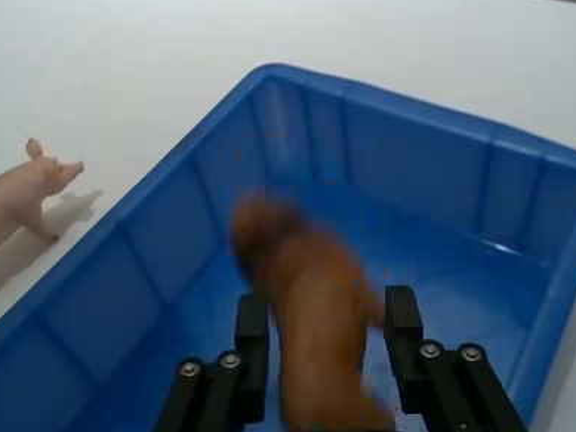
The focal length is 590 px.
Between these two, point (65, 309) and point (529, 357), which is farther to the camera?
point (65, 309)

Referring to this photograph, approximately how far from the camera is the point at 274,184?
1.136 ft

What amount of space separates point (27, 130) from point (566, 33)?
1.301ft

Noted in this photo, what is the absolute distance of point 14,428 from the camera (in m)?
0.25

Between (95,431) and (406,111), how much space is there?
0.20 metres

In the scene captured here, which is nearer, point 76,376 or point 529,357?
point 529,357

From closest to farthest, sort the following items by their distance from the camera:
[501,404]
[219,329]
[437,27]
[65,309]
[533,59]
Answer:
[501,404]
[65,309]
[219,329]
[533,59]
[437,27]

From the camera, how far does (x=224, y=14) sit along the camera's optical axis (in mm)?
472

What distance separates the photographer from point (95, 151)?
0.40 metres

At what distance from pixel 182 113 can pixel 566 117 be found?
256 millimetres

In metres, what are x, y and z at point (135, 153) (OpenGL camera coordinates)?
(-0.102, 0.043, -0.393)

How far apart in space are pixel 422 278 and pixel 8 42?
406mm

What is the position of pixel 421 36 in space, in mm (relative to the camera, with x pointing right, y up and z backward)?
(100, 135, -424)

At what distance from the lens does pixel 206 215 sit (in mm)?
307

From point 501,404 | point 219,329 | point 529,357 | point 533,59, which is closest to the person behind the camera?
point 501,404

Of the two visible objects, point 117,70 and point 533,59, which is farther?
point 117,70

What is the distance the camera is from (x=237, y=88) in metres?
0.30

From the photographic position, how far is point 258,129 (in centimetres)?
31.9

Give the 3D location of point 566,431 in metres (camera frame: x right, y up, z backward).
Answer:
(0.116, -0.090, -0.247)

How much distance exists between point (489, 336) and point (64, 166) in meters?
0.25

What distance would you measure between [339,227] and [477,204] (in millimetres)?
75

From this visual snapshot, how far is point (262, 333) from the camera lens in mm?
158

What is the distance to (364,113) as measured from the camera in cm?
28.6
